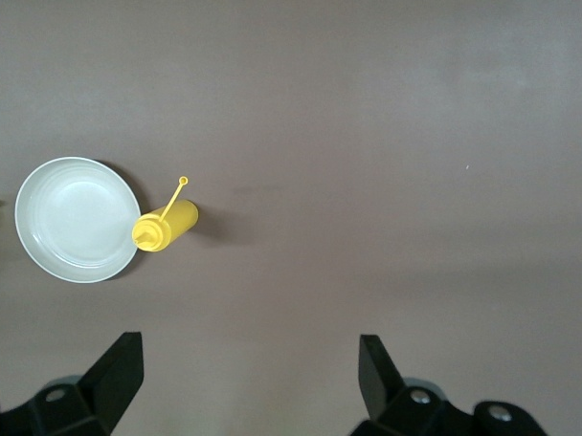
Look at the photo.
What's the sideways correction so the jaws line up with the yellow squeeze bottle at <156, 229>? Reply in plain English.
To line the gripper up with the yellow squeeze bottle at <156, 229>, it needs to move 13.0 centimetres left.
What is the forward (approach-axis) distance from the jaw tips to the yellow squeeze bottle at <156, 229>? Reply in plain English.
The approach-axis offset between the TCP and the yellow squeeze bottle at <156, 229> is 27.3 centimetres.
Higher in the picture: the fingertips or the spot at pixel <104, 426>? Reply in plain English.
The fingertips are higher in the picture.
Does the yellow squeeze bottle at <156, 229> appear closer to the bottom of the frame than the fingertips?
No.
